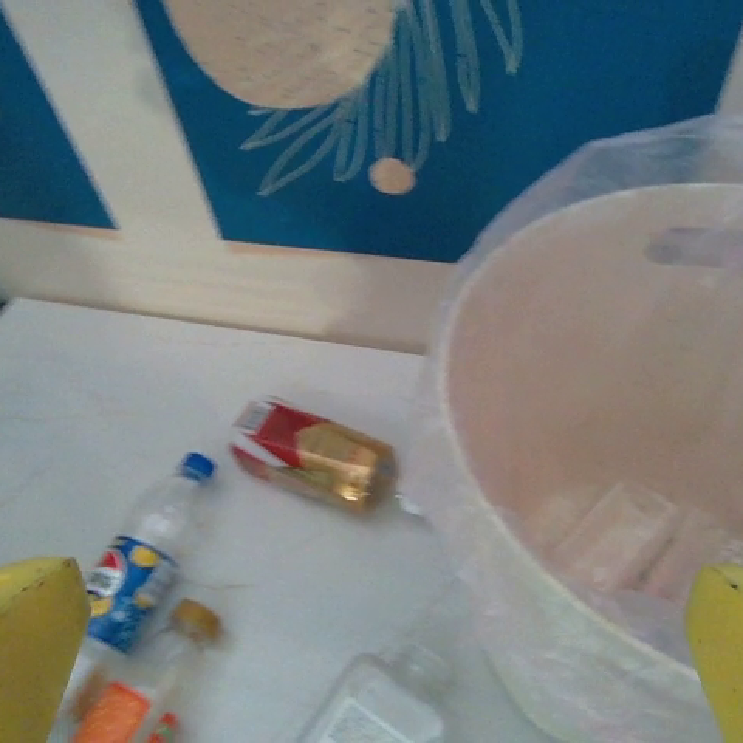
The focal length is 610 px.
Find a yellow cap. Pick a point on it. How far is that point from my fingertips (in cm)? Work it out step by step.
Where the fingertips would meet: pixel (384, 589), depth: about 9.4 cm
Yellow cap: pixel (195, 619), depth: about 46.5 cm
Ahead = object depth - fingertip depth = 46.5 - 9.4 = 37.1 cm
Right of the fingertips: about -14.0 cm
Down from the fingertips: about 15.7 cm
Straight-line distance = sqrt(ahead^2 + right^2 + down^2) = sqrt(37.1^2 + (-14.0)^2 + 15.7^2) = 42.6 cm
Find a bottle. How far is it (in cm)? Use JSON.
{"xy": [129, 712], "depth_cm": 41.1}
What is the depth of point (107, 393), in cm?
67.4
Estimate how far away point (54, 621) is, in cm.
8.7
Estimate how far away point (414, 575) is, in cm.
51.0
